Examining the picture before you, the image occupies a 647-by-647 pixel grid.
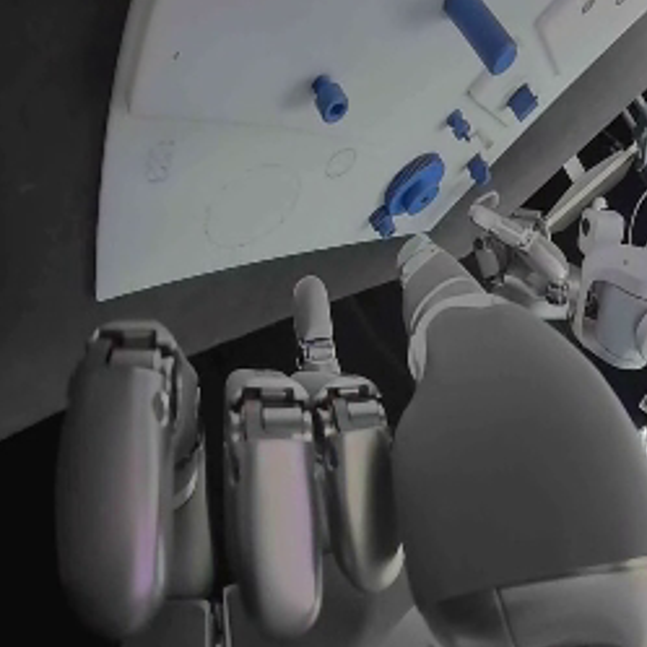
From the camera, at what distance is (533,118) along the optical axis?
316 mm

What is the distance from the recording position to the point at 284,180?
0.207 metres

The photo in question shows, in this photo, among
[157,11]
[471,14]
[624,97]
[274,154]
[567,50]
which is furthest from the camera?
[624,97]

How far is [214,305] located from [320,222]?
0.341 feet

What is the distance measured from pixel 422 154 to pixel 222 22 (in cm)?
21.0

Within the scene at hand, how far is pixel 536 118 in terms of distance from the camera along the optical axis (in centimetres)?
32.7

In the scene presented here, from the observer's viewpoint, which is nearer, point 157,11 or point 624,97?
point 157,11

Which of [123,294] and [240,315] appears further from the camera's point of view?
[240,315]

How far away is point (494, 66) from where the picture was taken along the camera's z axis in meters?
0.120

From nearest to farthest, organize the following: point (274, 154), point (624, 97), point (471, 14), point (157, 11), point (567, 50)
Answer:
point (157, 11)
point (471, 14)
point (274, 154)
point (567, 50)
point (624, 97)

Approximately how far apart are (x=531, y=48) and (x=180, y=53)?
9.62 inches

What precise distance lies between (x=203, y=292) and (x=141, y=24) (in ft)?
0.606

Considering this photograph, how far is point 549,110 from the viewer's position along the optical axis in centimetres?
32.7

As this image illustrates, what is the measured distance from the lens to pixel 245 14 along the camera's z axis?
0.098m

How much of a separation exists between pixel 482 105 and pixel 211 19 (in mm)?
219

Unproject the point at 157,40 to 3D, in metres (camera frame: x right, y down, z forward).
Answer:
(-0.054, -0.068, 0.090)

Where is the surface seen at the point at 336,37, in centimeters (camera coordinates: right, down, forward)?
(0.1, -9.2, 12.4)

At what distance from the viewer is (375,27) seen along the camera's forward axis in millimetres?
128

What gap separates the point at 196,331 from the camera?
30.3 centimetres

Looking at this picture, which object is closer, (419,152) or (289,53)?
(289,53)

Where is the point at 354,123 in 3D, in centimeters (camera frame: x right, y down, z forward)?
(1.4, -8.7, 17.9)

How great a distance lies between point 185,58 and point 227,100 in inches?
0.99

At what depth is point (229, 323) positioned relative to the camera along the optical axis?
0.333m
